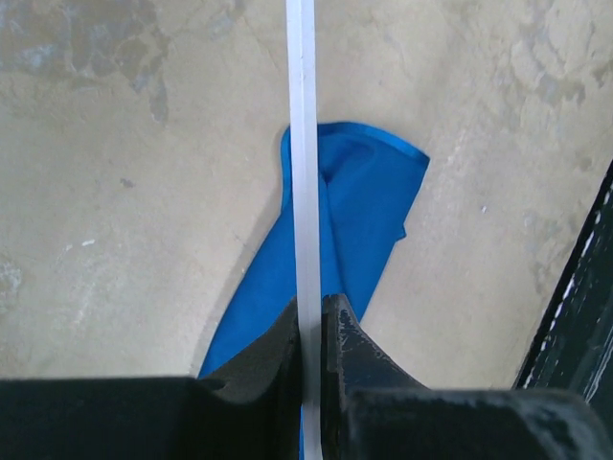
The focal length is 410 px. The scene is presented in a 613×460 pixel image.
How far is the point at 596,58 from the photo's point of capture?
13.67 inches

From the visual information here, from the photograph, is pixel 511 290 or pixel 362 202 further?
pixel 511 290

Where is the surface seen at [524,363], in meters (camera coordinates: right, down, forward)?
(0.199, 0.122, 0.356)

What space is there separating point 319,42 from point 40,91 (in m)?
0.21

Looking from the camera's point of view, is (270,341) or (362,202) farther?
(362,202)

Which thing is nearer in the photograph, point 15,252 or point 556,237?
point 15,252

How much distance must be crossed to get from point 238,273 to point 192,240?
0.04m

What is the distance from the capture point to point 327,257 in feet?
0.98

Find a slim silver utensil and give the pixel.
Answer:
(303,145)

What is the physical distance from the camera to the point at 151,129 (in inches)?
12.69

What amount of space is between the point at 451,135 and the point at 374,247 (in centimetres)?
12.1

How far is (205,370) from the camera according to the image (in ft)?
1.02

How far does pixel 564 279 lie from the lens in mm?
356

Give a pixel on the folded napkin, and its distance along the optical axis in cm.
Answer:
[367,206], 30.0 cm

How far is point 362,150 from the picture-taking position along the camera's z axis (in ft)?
0.95

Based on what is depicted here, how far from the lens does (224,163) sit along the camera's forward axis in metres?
0.33

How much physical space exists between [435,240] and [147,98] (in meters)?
0.25

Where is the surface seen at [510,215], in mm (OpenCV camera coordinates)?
(181, -13, 348)

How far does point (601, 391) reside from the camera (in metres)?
0.35
